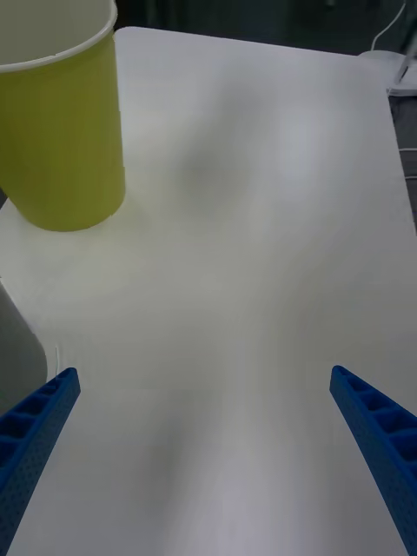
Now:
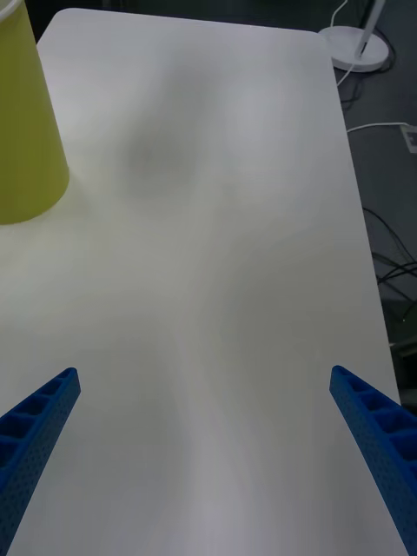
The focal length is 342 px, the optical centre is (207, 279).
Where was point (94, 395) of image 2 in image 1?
[144, 407]
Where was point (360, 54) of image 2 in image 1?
[401, 78]
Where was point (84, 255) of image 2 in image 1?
[138, 267]
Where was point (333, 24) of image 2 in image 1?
[373, 48]
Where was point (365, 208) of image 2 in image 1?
hidden
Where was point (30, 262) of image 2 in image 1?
[86, 270]
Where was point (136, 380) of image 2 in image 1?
[186, 396]
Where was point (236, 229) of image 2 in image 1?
[287, 251]
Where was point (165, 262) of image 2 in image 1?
[216, 280]
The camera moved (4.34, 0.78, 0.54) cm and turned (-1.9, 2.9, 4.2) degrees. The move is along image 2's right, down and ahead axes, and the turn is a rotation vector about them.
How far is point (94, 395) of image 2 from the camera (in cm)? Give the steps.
Same point in image 1: (144, 407)
Lens distortion: small
With the camera's turn undone = (144, 407) rotated by (1.9, -2.9, -4.2) degrees = (136, 400)
Disparity in x = 136 - 94 = 42 px
Pixels from centre = 136 - 207 = -71 px
Depth = (focal length · move right - pixels from centre · move ahead) / disparity = (342 · 4.34 - (-71) · 0.54) / 42 = (1484.28 - (-38.34)) / 42 = 1522.62 / 42 = 36.3 cm
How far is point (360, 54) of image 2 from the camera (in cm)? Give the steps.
Same point in image 1: (401, 78)
Lens distortion: small
With the camera's turn undone = (401, 78) rotated by (1.9, -2.9, -4.2) degrees = (367, 55)
Disparity in x = 367 - 360 = 7 px, too small to triangulate
Estimated depth ≈ 201.8 cm
